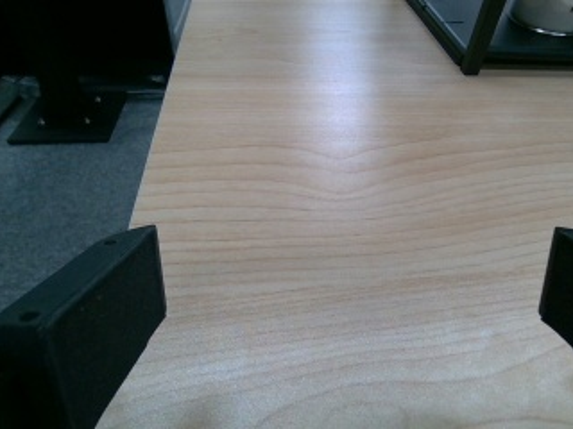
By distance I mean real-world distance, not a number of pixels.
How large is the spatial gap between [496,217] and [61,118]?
1.41m

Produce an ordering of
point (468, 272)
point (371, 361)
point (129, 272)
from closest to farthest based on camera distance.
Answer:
point (129, 272) < point (371, 361) < point (468, 272)

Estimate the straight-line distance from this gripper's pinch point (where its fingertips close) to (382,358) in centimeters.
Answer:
4.2

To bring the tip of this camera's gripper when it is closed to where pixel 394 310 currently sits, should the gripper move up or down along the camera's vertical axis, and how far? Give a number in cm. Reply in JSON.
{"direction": "down", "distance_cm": 2.6}

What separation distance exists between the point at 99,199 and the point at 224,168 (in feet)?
3.28

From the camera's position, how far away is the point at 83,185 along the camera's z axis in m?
1.11

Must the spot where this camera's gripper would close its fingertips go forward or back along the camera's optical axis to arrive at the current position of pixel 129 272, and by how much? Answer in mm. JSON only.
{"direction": "back", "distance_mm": 37}

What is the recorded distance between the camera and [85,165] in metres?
1.17

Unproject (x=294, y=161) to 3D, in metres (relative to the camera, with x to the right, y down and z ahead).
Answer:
(0.004, -0.026, 0.190)

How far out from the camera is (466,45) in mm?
262

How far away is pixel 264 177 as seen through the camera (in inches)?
7.18

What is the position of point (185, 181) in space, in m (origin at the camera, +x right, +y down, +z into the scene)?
(-0.046, -0.015, 0.181)

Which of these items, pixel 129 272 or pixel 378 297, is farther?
pixel 378 297

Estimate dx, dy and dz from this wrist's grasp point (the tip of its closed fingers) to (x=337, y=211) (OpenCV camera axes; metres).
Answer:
(0.004, -0.009, 0.054)

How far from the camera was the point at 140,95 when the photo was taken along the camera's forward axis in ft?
4.69

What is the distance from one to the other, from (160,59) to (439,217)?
60.73 inches

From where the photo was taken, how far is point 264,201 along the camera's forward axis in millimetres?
172

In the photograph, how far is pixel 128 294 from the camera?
7.5 centimetres

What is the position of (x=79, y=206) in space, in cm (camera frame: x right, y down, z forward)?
(-53.8, -2.1, 105.4)

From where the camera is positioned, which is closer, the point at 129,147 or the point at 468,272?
the point at 468,272

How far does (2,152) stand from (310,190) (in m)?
1.35

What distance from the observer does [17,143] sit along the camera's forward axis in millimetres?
1233

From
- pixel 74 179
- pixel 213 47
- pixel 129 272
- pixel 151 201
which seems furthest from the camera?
pixel 74 179

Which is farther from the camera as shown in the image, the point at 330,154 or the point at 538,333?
the point at 330,154

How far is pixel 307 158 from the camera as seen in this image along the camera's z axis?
19.2 cm

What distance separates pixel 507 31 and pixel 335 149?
0.20 metres

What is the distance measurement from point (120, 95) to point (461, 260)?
148.4cm
